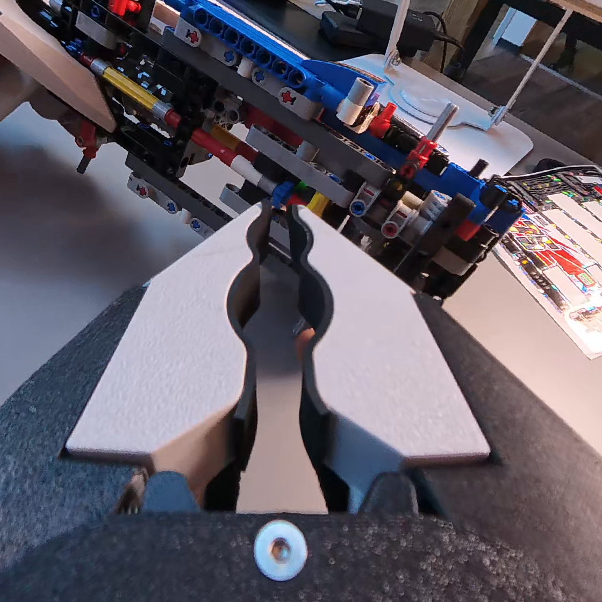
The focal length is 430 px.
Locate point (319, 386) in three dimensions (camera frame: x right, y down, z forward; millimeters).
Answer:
(3, 14, 76)

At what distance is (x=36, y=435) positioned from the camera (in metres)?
0.067

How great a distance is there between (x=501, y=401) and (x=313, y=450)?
0.034 metres

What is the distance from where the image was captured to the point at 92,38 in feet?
0.613

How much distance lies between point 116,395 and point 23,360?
146 millimetres

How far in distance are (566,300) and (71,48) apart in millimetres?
342

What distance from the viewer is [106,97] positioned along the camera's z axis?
0.197 metres

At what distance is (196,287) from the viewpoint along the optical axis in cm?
9.5

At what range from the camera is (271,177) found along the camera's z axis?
0.186 m

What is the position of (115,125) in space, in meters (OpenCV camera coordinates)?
(-0.092, -0.087, 0.199)

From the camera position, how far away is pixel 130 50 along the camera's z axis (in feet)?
0.613

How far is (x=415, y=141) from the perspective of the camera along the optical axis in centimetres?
17.3

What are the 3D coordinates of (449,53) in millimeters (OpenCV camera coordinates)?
(826, -1408, 2315)

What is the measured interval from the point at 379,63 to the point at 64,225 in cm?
43.2

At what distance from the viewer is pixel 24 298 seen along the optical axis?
20.4 cm

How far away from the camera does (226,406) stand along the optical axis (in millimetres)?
72
